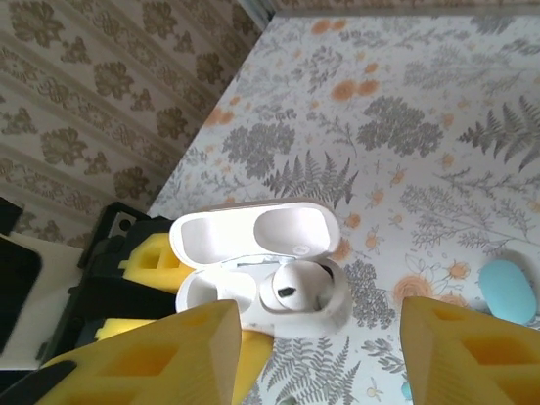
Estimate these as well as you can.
the white case at pixel [236, 244] physical width ... 5.5 cm
the white earbud at pixel [298, 287] est. width ... 1.6 cm
object length the white earbud at pixel [298, 287] ... 2.4 cm
estimated depth of the white case at pixel [236, 244] ... 13.0 cm
